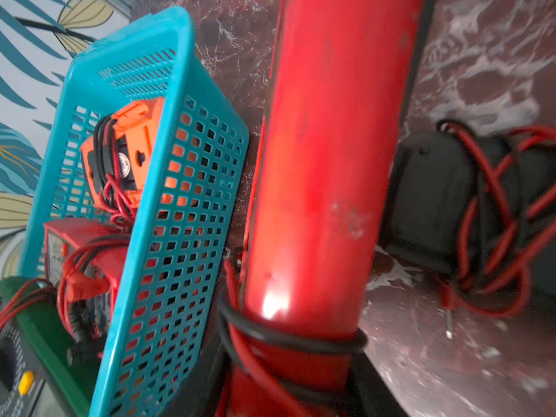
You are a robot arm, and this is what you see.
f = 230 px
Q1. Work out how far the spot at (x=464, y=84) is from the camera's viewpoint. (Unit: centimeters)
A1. 14.7 centimeters

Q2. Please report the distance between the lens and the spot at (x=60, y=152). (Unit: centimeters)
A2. 28.8 centimeters

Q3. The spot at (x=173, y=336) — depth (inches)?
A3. 7.8 inches

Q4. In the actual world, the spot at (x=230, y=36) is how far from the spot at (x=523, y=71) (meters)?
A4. 0.283 meters

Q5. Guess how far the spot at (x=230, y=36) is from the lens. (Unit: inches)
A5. 11.4 inches

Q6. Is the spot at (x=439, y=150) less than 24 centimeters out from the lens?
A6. yep

